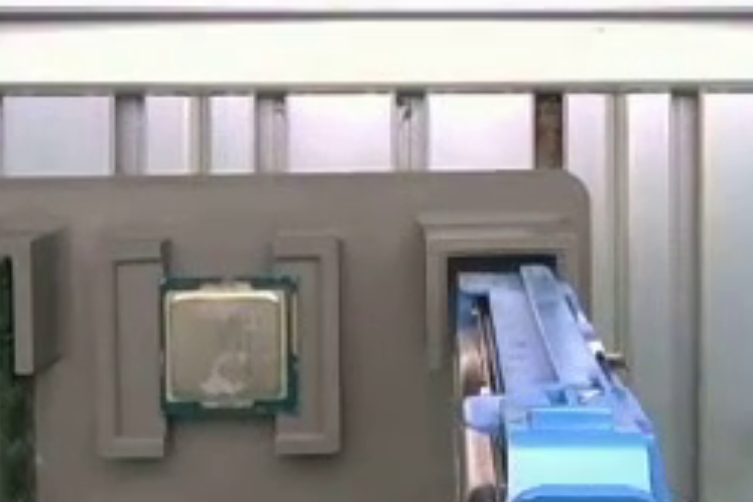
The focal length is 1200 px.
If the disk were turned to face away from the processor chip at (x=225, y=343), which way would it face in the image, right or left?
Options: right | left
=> right
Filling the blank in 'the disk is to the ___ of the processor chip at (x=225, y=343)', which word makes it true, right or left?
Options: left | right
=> right
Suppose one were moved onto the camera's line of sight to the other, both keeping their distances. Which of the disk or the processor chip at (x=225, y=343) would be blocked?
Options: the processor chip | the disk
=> the processor chip
